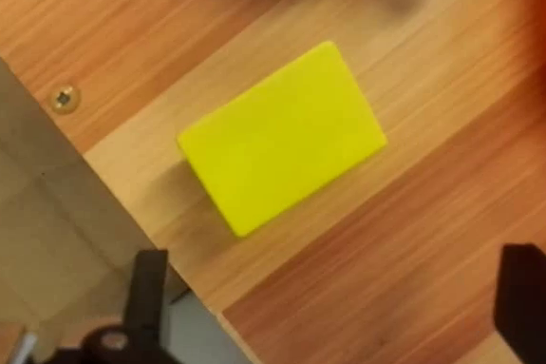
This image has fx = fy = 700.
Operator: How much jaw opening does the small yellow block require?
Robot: 26 millimeters.
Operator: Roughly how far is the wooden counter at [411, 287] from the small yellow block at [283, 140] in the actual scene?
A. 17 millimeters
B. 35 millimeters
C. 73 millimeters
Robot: C
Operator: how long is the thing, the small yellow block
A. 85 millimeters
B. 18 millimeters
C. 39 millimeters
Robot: C
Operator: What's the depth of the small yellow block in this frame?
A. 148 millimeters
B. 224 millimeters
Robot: A
